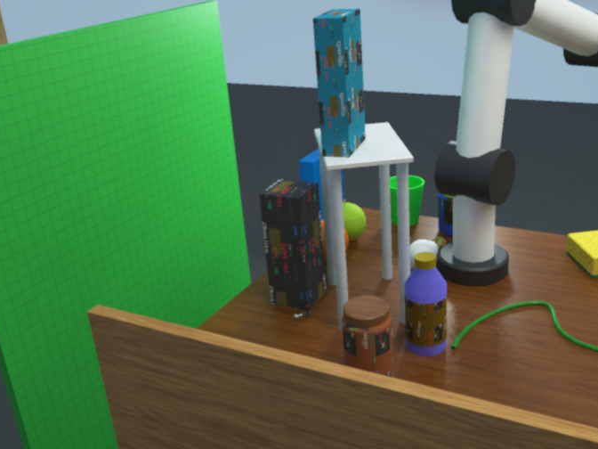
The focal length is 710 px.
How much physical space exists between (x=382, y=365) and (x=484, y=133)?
16.38 inches

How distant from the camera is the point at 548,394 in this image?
0.905 m

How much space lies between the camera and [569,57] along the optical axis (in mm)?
1247

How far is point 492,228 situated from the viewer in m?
1.172

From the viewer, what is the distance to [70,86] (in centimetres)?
122.2

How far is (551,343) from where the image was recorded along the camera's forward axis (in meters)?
1.008

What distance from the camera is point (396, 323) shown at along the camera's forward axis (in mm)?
1093

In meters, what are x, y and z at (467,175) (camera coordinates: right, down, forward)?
(0.270, -0.079, 1.117)

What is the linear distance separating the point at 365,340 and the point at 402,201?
0.217 m

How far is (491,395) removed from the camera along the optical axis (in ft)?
2.998

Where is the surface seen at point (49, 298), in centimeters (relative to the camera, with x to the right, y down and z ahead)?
(-43.2, 12.9, 124.5)

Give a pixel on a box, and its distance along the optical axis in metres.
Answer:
(340, 81), 0.950 metres

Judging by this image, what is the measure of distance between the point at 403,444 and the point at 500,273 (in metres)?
0.506

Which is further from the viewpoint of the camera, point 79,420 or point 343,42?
point 79,420

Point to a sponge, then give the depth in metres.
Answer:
(597, 254), 1.162 metres

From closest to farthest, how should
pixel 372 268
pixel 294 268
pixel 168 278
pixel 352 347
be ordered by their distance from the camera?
pixel 352 347, pixel 294 268, pixel 372 268, pixel 168 278

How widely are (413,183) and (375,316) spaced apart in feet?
1.964

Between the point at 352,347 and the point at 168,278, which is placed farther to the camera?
the point at 168,278

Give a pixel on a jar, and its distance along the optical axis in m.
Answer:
(367,335), 0.909 m

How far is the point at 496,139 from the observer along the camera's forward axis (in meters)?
1.114
